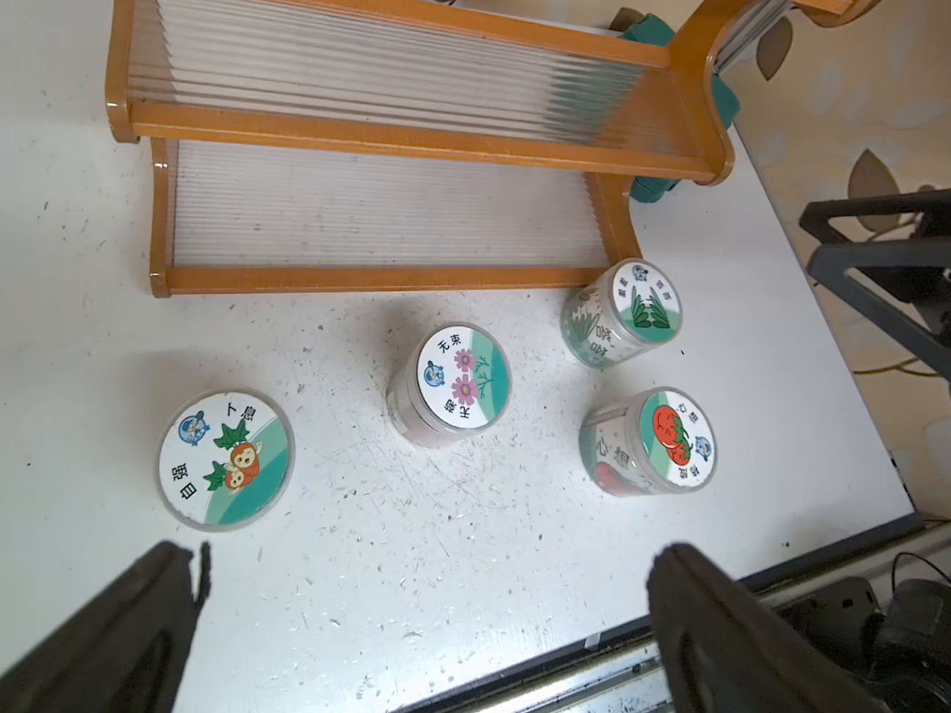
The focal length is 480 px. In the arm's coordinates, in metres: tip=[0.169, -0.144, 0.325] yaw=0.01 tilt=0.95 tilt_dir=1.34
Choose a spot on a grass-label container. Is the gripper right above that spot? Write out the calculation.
Grass-label container: pixel (645, 305)
Spot straight below the gripper: (292, 546)
Offset right in the picture ≈ 0.294 m
Offset up in the picture ≈ 0.191 m
Picture right, in the arm's axes = (cos(yaw), sin(yaw)) = (cos(0.01), sin(0.01)) = (1.000, 0.010)
Picture up, in the arm's axes = (-sin(yaw), cos(yaw)) = (-0.010, 1.000)
Move = offset right * picture right + offset up * picture up = 0.294 * (1.000, 0.010) + 0.191 * (-0.010, 1.000) = (0.292, 0.194) m
Goal = tip + move = (0.169, -0.144) + (0.292, 0.194) = (0.461, 0.050) m
Distance to move = sqrt(0.292^2 + 0.194^2) = 0.351 m
Lined up (within 0.02 m)? 0.351 >= 0.02, so no
